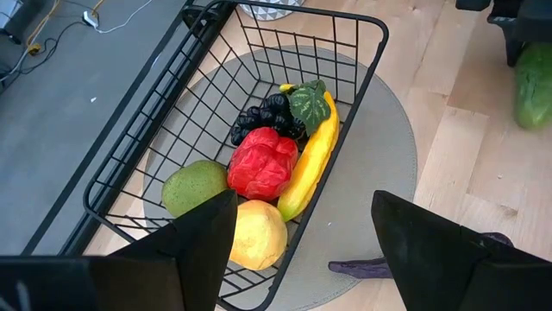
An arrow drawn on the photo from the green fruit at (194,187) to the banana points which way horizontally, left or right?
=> right
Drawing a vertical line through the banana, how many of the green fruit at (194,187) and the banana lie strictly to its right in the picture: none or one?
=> none
